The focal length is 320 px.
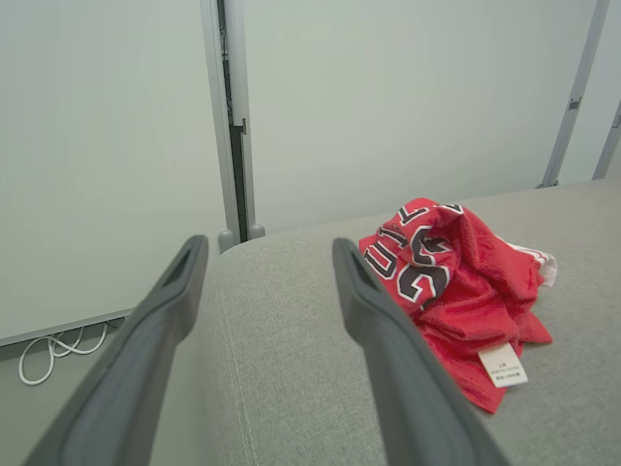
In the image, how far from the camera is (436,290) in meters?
0.264

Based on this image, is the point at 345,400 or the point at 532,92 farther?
the point at 532,92

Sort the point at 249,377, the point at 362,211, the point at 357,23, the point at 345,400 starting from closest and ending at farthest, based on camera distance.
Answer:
the point at 345,400 < the point at 249,377 < the point at 357,23 < the point at 362,211

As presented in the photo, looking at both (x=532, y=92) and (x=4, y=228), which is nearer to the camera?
(x=4, y=228)

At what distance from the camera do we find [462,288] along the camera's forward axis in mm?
275

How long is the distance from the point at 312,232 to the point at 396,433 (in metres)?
0.448

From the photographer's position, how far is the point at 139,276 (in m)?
0.704

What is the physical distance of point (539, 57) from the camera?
0.896m

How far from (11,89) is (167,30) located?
285mm

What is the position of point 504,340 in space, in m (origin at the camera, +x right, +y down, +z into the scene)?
(0.152, 0.084, 0.262)

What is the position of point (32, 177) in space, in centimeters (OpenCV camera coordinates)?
(-52.2, -10.5, 52.6)

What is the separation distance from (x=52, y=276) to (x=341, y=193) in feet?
2.310

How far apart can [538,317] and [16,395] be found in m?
0.924

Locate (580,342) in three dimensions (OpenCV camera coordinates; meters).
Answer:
(0.241, 0.098, 0.299)

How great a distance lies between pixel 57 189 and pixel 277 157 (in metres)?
0.455

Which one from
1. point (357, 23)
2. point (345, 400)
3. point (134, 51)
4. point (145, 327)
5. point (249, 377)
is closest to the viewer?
point (145, 327)

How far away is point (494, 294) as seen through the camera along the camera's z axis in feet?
0.899

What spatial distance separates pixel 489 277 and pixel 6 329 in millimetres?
911

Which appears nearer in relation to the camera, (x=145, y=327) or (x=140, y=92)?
(x=145, y=327)

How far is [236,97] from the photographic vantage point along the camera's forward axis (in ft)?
2.069

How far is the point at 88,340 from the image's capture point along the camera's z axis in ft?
2.387

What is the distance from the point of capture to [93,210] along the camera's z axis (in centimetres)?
59.9

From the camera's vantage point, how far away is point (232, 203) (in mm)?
730
